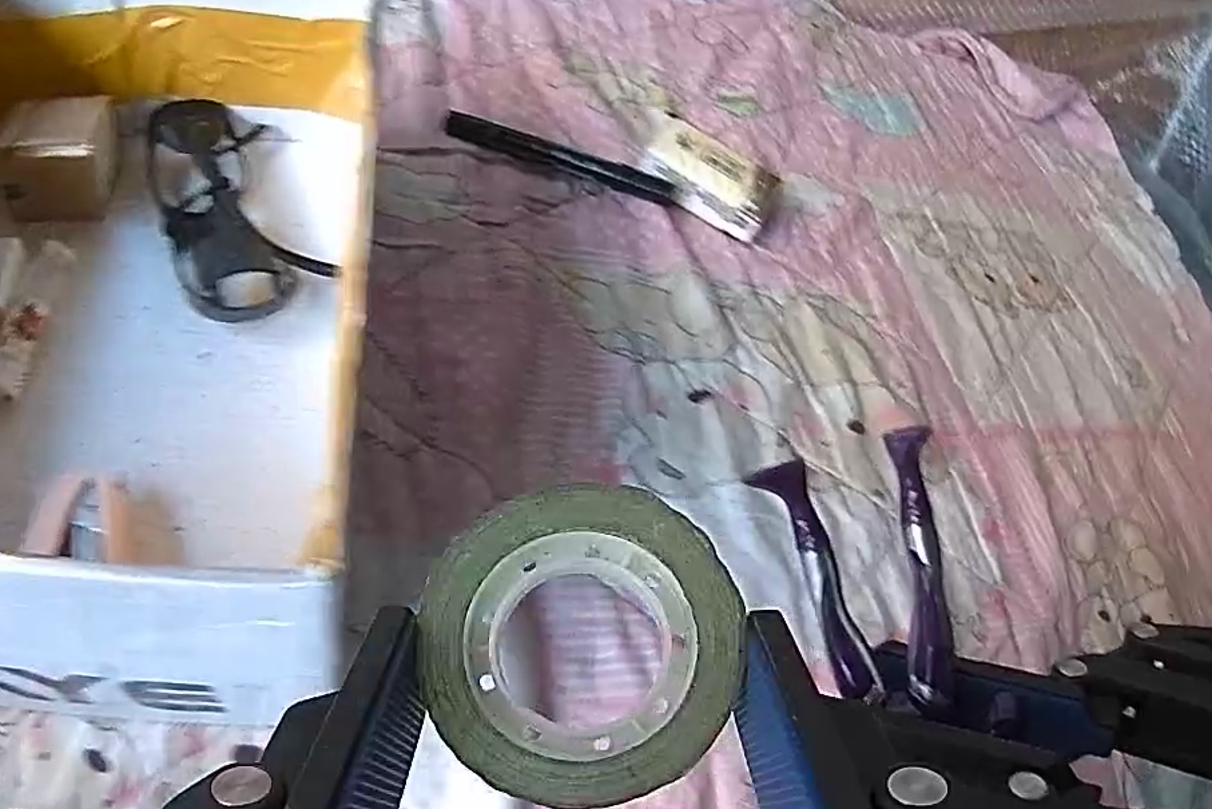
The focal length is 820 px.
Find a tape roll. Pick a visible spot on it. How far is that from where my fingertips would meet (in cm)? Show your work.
Where the fingertips would meet: pixel (576, 629), depth: about 13.1 cm
Tape roll: pixel (619, 538), depth: about 12.0 cm
Forward = object depth - fingertip depth = 12.0 - 13.1 = -1.1 cm
Right of the fingertips: about 0.6 cm
Down from the fingertips: about -1.7 cm
Total distance = sqrt(forward^2 + right^2 + down^2) = sqrt((-1.1)^2 + 0.6^2 + (-1.7)^2) = 2.1 cm
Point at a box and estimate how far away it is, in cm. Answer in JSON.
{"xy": [55, 151], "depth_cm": 30.4}
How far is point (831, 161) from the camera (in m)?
0.54
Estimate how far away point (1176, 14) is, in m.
0.67
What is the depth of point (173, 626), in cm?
16.9
